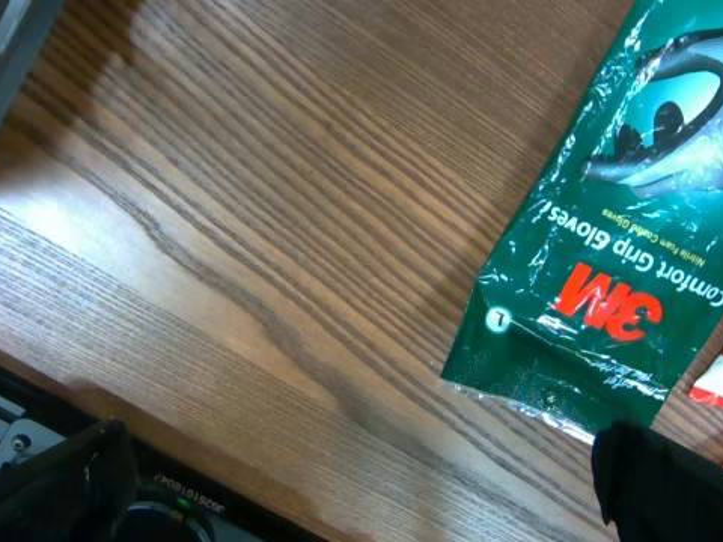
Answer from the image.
Q1. From where this photo was taken, how far away is the surface at (183,252)? (in centimetres)
A1. I'd say 26.7 centimetres.

Q2. Compared with the surface at (259,490), is the surface at (15,166) closer to the camera? (yes/no)
A2. Yes.

Q3. The surface at (365,393) is how far from the camera? (in centimetres)
A3. 29.3 centimetres from the camera.

Q4. What is the distance between the camera and the surface at (8,194)? (in centimetres)
A4. 25.7 centimetres or so.

Q5. Camera-to-surface at (363,450) range? (in centimetres)
A5. 30.4 centimetres from the camera.

Q6. How far back from the lens is the surface at (622,327)? (in centimetres)
A6. Estimated at 26.5 centimetres.

